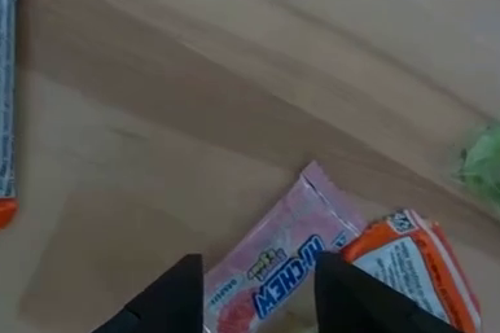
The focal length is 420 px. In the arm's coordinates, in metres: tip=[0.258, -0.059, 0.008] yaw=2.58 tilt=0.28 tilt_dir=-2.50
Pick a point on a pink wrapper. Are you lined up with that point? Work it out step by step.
Pink wrapper: pixel (314, 223)
Spot straight below the gripper: (237, 249)
Gap right in the image ~ 0.025 m
Gap up in the image ~ 0.007 m
Image right, in the arm's axes = (cos(yaw), sin(yaw)) = (cos(2.58), sin(2.58)) = (-0.846, 0.533)
Image up, in the arm's axes = (-sin(yaw), cos(yaw)) = (-0.533, -0.846)
Move = gap right * image right + gap up * image up = 0.025 * (-0.846, 0.533) + 0.007 * (-0.533, -0.846) = (-0.025, 0.007) m
New position = tip + move = (0.258, -0.059) + (-0.025, 0.007) = (0.233, -0.052) m
Length of the move = sqrt((-0.025)**2 + 0.007**2) = 0.026 m
Lined up (within 0.02 m)? 0.026 >= 0.02, so no
